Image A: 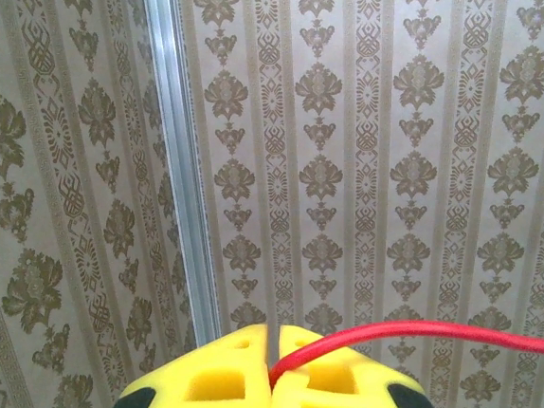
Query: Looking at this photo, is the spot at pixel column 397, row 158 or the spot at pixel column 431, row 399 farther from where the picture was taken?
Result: the spot at pixel column 431, row 399
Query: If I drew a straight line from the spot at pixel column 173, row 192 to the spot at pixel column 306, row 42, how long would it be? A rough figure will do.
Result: ~31 cm
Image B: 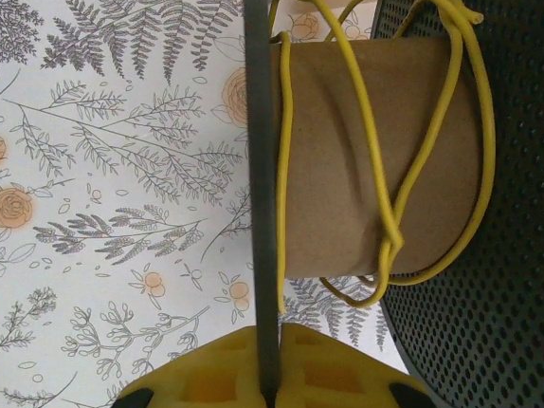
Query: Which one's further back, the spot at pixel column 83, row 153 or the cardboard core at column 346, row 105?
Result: the spot at pixel column 83, row 153
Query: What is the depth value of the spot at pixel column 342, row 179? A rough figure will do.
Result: ~10 cm
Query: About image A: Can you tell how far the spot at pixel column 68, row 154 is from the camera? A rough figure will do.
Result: ~36 cm
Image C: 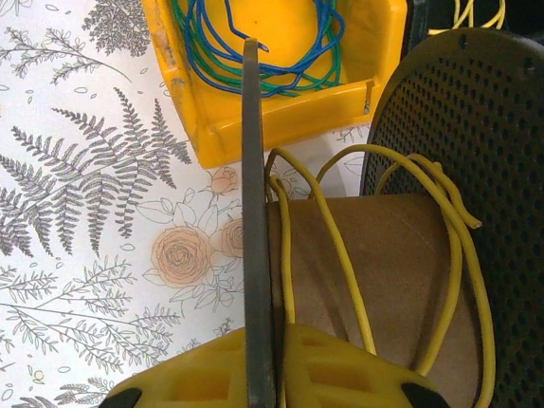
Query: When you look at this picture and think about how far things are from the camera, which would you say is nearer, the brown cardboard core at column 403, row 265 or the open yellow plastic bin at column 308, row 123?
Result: the brown cardboard core
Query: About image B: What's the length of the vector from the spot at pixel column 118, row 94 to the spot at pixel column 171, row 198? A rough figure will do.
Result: ~8 cm
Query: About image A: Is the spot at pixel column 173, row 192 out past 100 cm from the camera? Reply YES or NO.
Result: NO
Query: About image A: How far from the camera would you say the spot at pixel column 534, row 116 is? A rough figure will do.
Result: ~52 cm
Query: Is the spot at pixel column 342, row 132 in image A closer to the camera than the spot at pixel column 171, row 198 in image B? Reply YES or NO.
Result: NO
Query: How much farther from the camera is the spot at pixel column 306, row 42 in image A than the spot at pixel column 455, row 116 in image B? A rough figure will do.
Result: 43 cm
